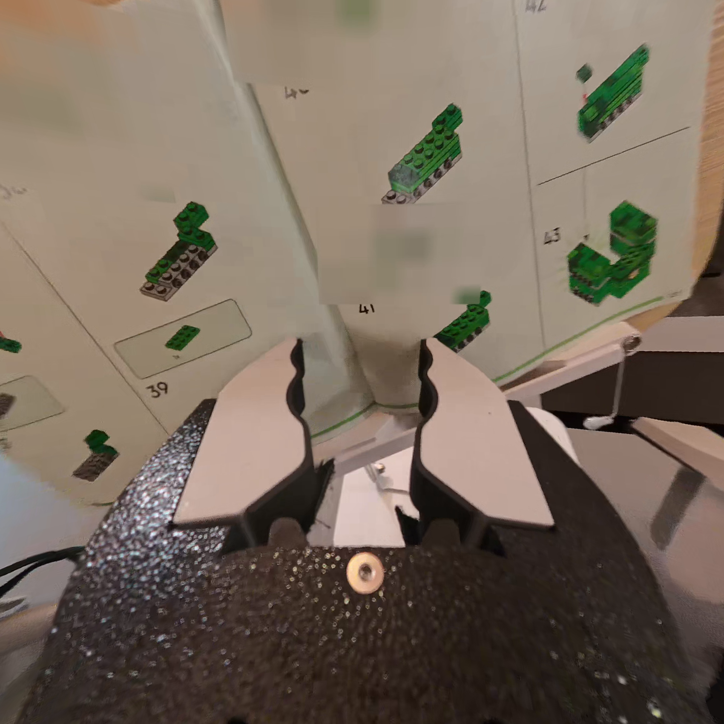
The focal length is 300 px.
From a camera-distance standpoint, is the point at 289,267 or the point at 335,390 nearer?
the point at 289,267

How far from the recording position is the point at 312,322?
0.432 ft

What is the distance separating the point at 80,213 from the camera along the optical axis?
105 mm

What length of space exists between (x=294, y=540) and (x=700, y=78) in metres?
0.23

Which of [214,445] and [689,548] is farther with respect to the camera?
[689,548]

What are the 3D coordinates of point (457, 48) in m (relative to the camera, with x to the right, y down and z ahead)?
(0.034, -0.112, 0.108)

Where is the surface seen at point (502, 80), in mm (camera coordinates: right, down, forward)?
(53, -106, 115)

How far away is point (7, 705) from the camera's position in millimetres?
222

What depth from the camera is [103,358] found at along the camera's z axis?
0.12 m

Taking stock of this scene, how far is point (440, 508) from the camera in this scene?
0.230 feet

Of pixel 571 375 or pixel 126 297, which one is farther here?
pixel 571 375

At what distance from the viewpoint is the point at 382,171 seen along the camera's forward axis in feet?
0.39

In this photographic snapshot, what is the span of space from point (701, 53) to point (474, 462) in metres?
0.19

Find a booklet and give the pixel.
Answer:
[391, 254]

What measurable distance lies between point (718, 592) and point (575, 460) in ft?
0.59

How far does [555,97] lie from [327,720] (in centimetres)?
18.8

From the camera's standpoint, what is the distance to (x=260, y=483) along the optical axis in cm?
6.7

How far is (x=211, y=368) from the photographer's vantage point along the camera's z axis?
133mm
